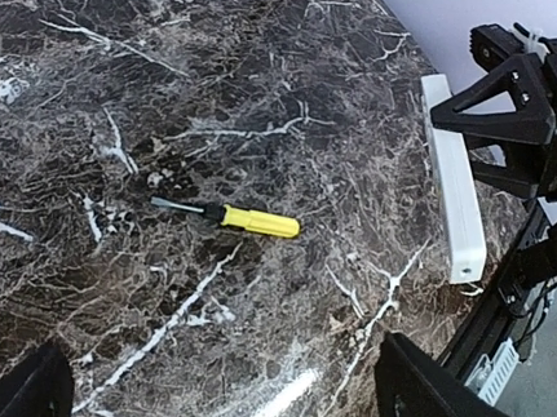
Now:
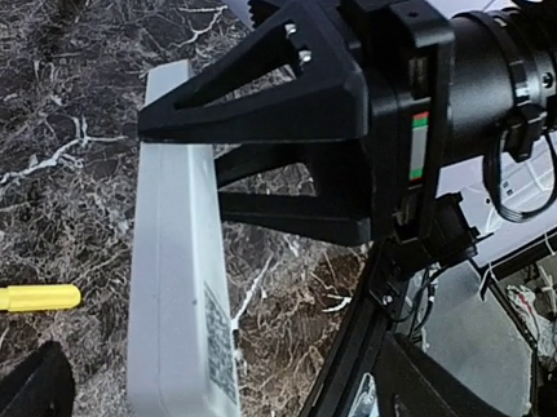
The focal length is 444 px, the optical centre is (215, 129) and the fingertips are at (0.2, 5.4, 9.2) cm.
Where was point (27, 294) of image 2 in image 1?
[263, 219]
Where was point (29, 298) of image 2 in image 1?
[264, 221]
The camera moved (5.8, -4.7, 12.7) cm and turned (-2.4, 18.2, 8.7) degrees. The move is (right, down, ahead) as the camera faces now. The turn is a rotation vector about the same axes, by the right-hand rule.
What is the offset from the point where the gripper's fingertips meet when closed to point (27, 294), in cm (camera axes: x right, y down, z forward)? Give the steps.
Match in image 1: (263, 219)
Lens distortion: too large to triangulate
Depth by eye ≈ 27.6 cm
Right of the camera ≈ -13.1 cm
Down from the camera ≈ 11.5 cm
Offset = (right, down, depth) - fingertips = (-13.1, 11.5, 27.6) - (0.2, 5.4, 9.2) = (-13.3, 6.1, 18.4) cm
Would the fingertips close on that exact spot? no
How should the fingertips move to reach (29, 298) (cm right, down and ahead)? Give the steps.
Match in image 1: (264, 221)
Lens distortion: too large to triangulate
Depth by eye ≈ 27.6 cm
Right of the camera ≈ -13.0 cm
Down from the camera ≈ 11.8 cm
Offset = (right, down, depth) - fingertips = (-13.0, 11.8, 27.6) - (0.2, 5.4, 9.2) = (-13.2, 6.4, 18.4) cm
Would the fingertips close on that exact spot? no
